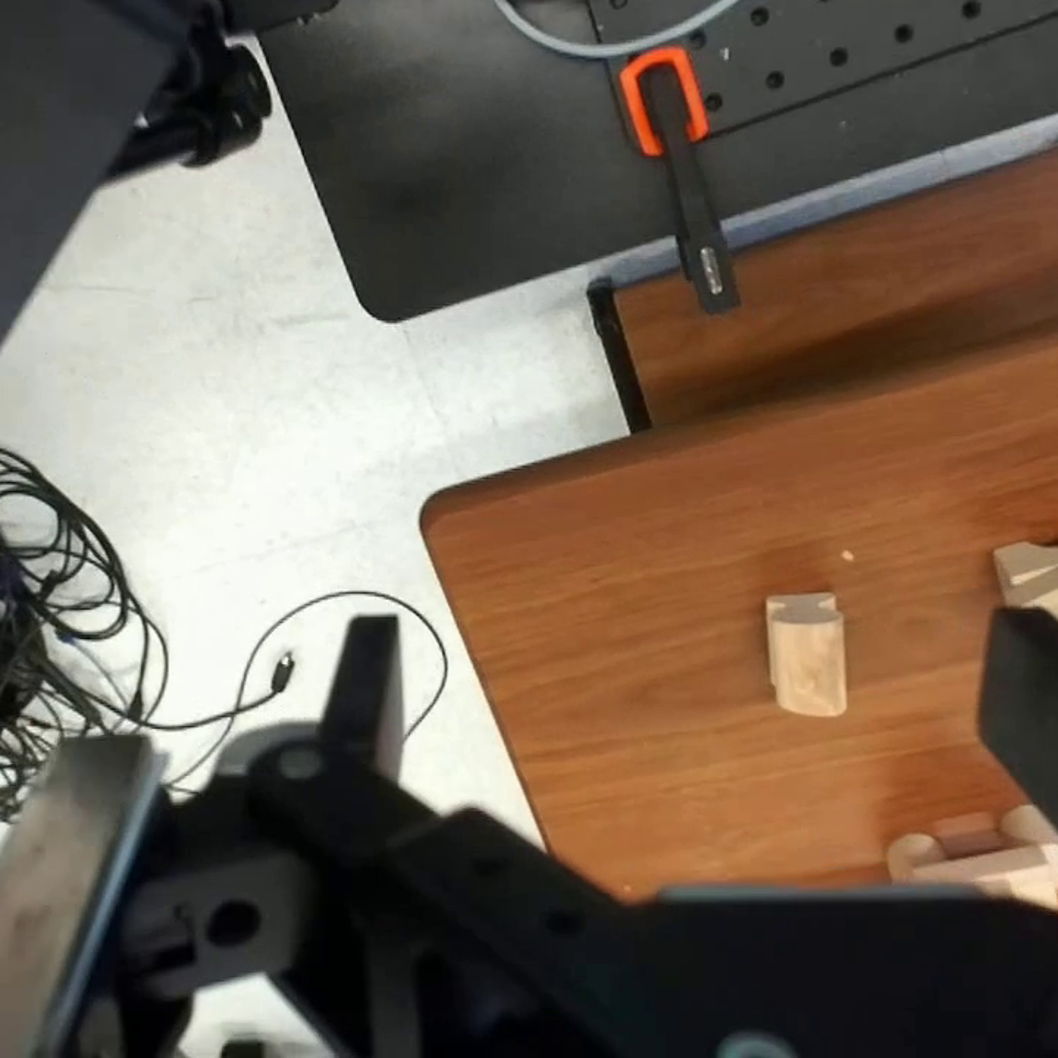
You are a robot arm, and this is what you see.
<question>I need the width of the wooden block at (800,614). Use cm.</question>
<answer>3.4 cm</answer>
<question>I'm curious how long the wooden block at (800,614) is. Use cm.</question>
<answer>5.7 cm</answer>
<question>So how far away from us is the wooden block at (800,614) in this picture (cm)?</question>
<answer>51.1 cm</answer>
